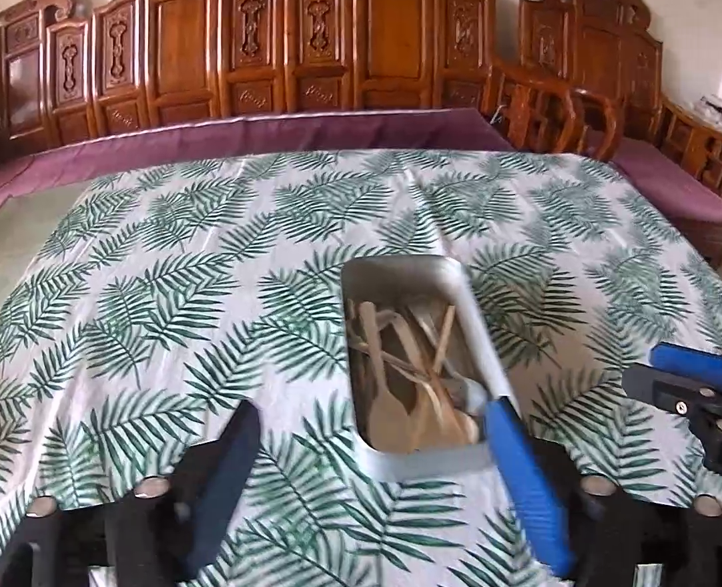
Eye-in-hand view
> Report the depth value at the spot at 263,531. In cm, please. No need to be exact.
The camera is 26 cm from the spot at 263,531.
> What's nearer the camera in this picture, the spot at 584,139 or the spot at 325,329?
It's the spot at 325,329.
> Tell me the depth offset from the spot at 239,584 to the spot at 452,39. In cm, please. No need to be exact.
I'd say 94 cm.
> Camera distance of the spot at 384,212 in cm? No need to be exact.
Depth: 57 cm.
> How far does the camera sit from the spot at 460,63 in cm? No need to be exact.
It's 121 cm away.
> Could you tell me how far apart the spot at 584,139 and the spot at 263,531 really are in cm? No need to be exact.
The distance is about 110 cm.
